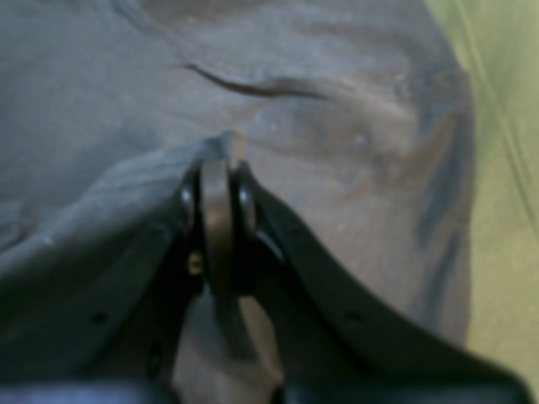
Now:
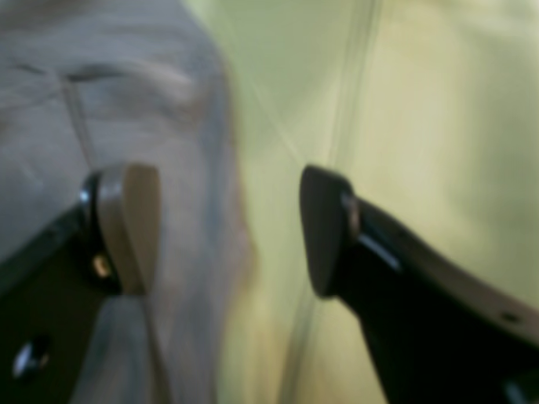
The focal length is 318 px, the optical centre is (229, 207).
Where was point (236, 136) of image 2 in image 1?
[466, 210]
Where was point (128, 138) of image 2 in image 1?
[313, 187]
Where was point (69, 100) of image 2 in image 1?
[243, 121]
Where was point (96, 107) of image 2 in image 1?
[277, 137]
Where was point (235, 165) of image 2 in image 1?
[457, 252]
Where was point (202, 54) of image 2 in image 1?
[436, 79]
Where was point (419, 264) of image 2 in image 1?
on the gripper
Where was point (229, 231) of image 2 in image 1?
hidden
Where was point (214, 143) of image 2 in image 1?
[432, 214]
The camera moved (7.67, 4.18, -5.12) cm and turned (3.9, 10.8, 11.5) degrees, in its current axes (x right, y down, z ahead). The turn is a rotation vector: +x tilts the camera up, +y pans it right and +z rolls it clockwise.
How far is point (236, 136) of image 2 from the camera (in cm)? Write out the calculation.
In image 1: (466, 210)
Lens distortion: small
With the camera's turn undone = (466, 210) rotated by (-3.9, -10.8, -11.5) degrees = (382, 194)
Disparity in x = 382 - 236 = 146 px
Pixels from centre = 382 - 229 = 153 px
Depth = (focal length * move right - pixels from centre * move ahead) / disparity = (318 * 7.67 - 153 * (-5.12)) / 146 = (2439.06 - (-783.36)) / 146 = 3222.42 / 146 = 22.1 cm
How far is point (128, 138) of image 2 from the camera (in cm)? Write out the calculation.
In image 1: (313, 187)
Lens distortion: small
With the camera's turn undone = (313, 187) rotated by (-3.9, -10.8, -11.5) degrees = (248, 199)
Disparity in x = 248 - 128 = 120 px
Pixels from centre = 248 - 229 = 19 px
Depth = (focal length * move right - pixels from centre * move ahead) / disparity = (318 * 7.67 - 19 * (-5.12)) / 120 = (2439.06 - (-97.28)) / 120 = 2536.34 / 120 = 21.1 cm
